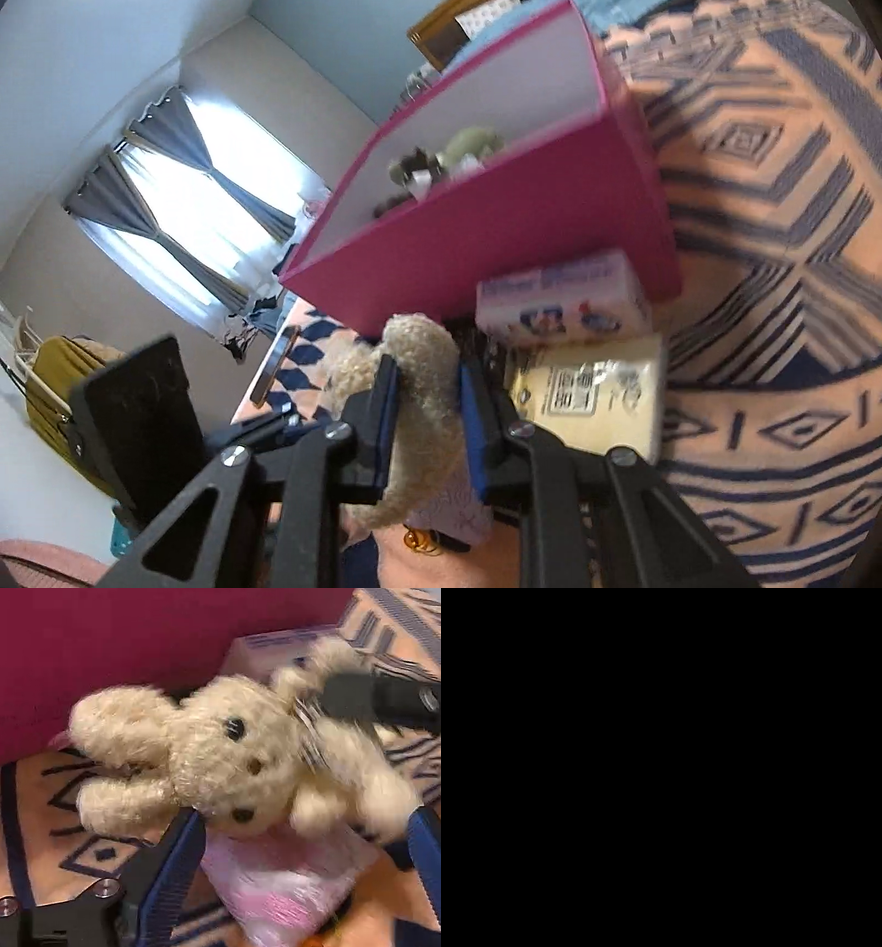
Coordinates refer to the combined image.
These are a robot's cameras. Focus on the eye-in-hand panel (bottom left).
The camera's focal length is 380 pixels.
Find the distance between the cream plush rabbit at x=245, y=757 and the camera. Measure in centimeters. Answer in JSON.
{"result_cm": 12.0}
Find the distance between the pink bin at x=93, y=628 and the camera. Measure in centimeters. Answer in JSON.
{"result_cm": 13.8}
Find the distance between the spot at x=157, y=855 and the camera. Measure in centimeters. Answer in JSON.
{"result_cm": 9.4}
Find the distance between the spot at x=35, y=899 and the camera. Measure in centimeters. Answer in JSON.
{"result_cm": 14.2}
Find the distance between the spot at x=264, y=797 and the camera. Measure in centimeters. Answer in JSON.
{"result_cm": 12.5}
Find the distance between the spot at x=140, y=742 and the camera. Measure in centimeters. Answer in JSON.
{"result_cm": 12.2}
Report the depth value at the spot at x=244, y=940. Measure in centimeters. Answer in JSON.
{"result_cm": 15.0}
